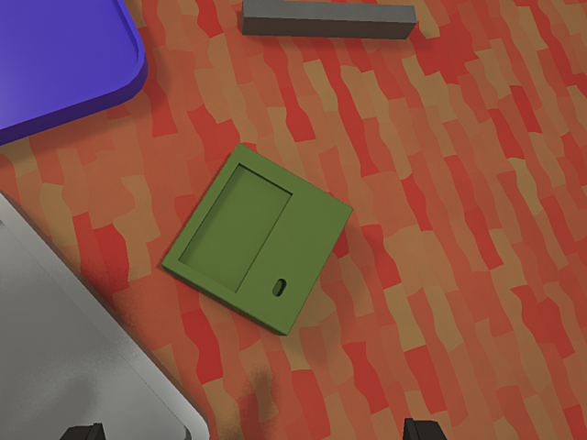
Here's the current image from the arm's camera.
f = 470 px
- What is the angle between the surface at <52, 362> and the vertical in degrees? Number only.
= 90
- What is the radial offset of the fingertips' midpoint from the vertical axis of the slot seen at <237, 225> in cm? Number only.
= 7.3
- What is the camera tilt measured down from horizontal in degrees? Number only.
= 73
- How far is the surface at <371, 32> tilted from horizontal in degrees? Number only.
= 90
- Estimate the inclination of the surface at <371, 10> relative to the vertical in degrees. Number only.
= 90
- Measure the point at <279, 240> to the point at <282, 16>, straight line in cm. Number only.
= 12.9
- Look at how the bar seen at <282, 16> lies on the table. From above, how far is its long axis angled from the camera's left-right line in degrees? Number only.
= 5
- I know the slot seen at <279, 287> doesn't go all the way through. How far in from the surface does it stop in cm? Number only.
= 0.8
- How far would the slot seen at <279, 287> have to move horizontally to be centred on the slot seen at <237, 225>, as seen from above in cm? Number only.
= 3.5
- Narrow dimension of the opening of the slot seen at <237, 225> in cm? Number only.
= 3.0
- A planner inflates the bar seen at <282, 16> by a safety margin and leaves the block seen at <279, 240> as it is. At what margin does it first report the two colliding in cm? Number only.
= 7.7
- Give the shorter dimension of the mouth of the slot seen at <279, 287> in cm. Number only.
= 0.5
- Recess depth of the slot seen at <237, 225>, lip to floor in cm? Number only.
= 0.3
